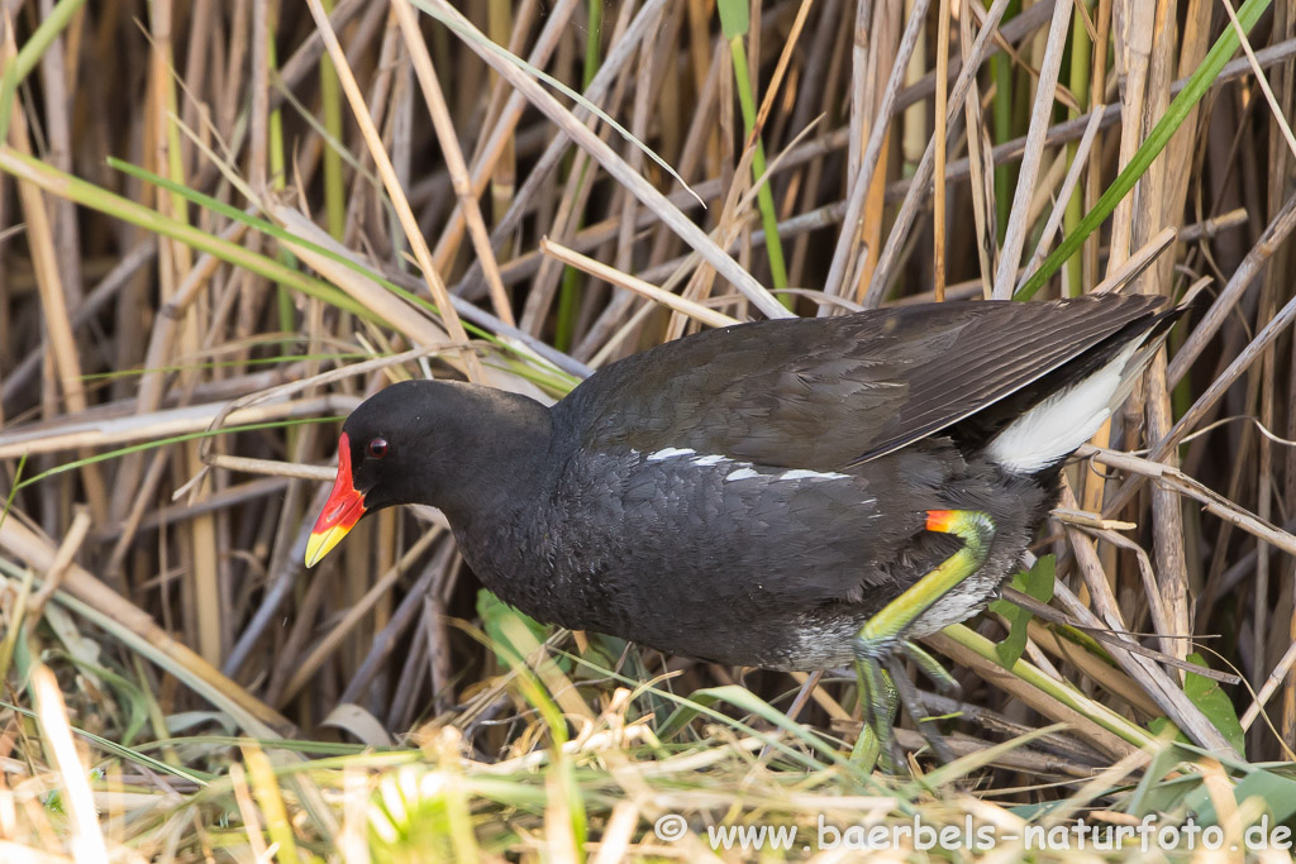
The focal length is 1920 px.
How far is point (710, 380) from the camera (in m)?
0.666
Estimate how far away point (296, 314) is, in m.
0.854
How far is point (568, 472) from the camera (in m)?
0.679
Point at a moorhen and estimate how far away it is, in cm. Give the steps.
Position in the image: (766, 477)
Edges: (313, 535), (1116, 406)
Apparent size = sqrt((1116 - 313)^2 + (535 - 406)^2) = 813 px
True size: about 28.0 cm
Depth = focal length * true size / apparent size = 1920 * 28.0 / 813 = 66.1 cm
